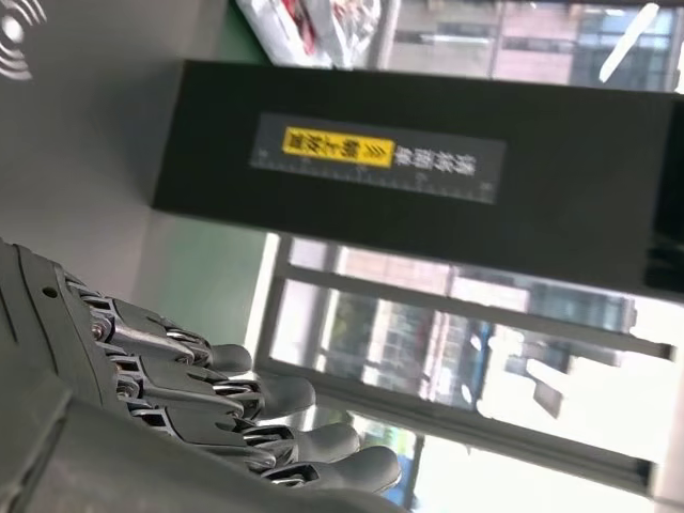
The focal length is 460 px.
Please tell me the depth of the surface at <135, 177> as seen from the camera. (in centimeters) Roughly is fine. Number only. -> 39
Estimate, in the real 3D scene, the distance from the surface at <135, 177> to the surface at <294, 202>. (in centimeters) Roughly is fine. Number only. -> 14
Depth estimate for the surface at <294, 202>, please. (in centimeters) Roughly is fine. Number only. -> 39
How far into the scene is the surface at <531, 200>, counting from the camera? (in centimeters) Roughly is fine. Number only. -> 35
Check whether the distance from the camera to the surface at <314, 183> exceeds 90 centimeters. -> No
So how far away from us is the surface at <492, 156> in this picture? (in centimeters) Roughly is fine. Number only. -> 36
